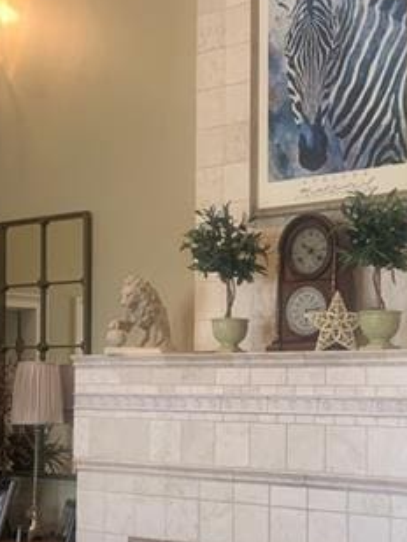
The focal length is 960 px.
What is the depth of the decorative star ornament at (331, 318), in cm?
309.8
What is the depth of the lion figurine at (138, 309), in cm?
352.3
